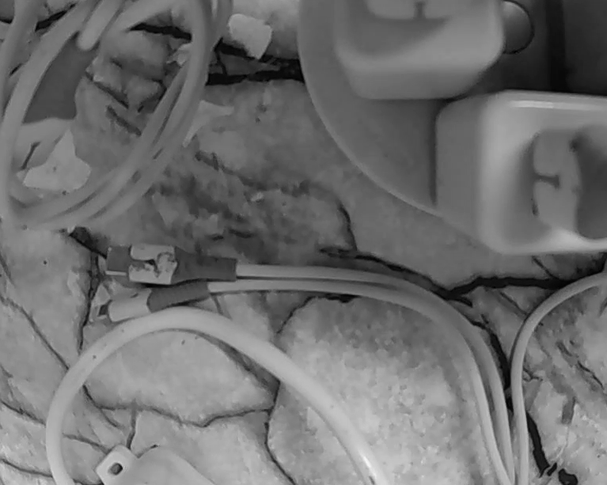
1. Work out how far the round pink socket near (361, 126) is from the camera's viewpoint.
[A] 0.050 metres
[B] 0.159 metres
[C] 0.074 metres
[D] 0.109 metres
[D]
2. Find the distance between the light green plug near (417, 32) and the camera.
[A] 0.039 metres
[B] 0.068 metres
[B]
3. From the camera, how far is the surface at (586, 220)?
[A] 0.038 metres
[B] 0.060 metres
[B]
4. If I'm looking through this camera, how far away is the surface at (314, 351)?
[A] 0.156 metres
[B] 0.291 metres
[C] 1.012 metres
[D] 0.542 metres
[A]
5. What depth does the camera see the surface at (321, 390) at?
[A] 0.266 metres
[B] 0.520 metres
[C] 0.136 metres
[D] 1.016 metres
[C]
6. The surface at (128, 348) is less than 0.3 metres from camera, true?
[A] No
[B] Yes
[B]
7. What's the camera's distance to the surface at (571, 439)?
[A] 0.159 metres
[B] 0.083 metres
[A]
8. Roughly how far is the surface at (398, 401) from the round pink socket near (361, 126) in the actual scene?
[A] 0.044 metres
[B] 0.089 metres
[B]
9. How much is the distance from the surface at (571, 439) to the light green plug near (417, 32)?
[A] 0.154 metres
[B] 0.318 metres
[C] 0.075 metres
[A]
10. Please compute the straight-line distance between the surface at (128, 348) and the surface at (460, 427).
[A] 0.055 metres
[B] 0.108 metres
[B]
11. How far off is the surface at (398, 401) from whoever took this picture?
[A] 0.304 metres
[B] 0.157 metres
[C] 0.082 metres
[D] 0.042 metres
[B]
